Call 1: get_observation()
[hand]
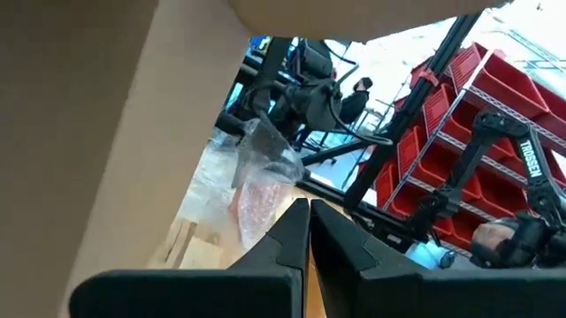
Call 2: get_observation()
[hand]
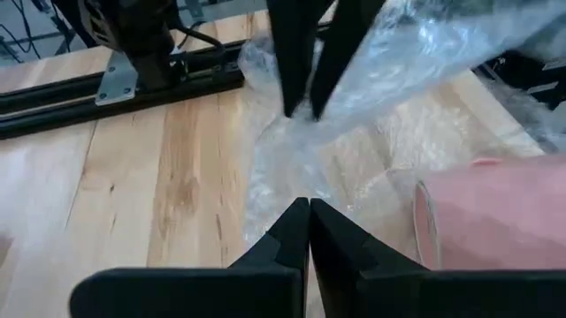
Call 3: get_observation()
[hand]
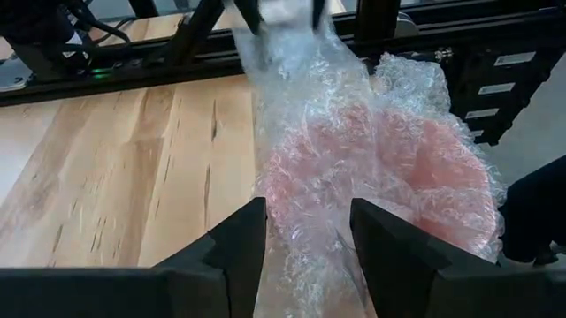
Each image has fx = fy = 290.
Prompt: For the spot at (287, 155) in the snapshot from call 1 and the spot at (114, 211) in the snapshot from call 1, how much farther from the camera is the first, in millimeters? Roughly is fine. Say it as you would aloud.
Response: three hundred six millimetres

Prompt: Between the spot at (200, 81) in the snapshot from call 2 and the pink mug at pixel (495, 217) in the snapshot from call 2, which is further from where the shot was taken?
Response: the spot at (200, 81) in the snapshot from call 2

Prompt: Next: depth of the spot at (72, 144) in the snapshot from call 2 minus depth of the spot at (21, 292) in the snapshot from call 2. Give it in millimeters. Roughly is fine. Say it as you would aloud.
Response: one hundred two millimetres

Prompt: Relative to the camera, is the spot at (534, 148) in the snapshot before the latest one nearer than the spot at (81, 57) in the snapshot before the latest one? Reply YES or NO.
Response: YES

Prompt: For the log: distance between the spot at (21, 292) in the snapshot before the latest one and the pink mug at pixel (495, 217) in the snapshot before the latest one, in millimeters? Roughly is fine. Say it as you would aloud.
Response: three hundred eighty-five millimetres

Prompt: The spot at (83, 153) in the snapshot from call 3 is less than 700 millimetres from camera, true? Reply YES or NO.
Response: YES

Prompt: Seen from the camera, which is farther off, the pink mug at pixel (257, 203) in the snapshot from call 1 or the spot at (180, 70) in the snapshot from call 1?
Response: the pink mug at pixel (257, 203) in the snapshot from call 1

